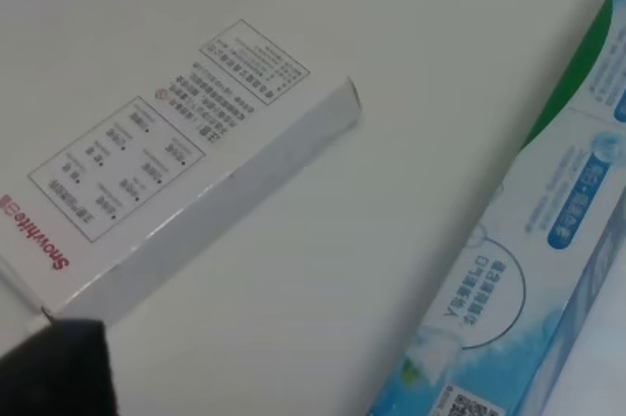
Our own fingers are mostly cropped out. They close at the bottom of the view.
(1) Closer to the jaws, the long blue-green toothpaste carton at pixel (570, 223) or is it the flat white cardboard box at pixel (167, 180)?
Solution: long blue-green toothpaste carton
